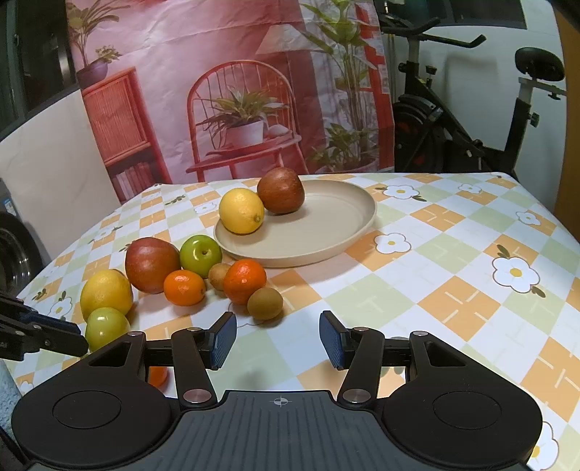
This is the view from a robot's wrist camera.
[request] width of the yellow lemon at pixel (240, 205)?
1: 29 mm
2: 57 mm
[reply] 2: 57 mm
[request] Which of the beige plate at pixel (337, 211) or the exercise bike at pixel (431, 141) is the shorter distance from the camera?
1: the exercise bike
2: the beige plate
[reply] 2: the beige plate
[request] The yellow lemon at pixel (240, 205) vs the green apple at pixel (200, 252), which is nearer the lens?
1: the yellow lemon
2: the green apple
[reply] 2: the green apple
